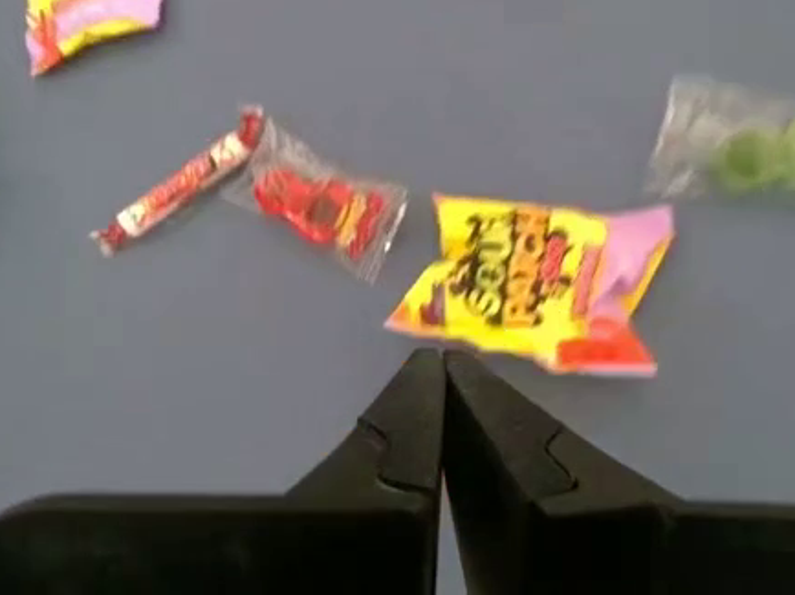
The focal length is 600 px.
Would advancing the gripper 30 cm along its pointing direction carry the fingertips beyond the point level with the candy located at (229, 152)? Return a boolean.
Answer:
True
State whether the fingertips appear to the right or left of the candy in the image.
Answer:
Right.
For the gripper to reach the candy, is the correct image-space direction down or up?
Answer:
Up.
